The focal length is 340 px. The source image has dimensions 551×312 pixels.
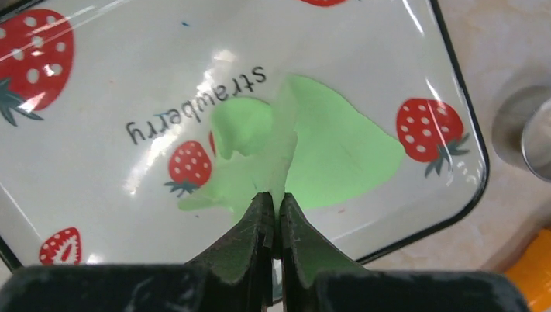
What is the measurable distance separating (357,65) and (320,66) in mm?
27

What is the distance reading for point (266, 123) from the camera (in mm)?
243

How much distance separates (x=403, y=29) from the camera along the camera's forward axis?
0.232m

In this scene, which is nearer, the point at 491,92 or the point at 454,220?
the point at 491,92

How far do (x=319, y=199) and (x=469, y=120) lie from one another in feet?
0.424

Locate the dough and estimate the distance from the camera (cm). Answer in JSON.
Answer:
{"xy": [336, 150], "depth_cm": 25.0}

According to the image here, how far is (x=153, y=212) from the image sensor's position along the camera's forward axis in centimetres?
25.9

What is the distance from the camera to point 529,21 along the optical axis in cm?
23.5

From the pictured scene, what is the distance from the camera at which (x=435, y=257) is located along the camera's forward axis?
278 millimetres

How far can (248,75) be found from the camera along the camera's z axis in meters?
0.237

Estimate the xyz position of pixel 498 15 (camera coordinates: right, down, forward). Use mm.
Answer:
(161, -101, 233)

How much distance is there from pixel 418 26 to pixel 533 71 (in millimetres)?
98

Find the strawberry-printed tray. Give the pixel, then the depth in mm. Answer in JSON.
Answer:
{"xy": [150, 57], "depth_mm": 232}

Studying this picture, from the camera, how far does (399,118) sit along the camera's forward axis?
246mm

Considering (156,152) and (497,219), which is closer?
(156,152)

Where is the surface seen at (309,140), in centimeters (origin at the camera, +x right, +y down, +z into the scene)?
(2.5, -1.1, 24.8)

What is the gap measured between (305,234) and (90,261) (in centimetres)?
23.9

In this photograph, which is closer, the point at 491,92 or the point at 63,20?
the point at 63,20

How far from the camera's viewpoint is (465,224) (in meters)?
0.271
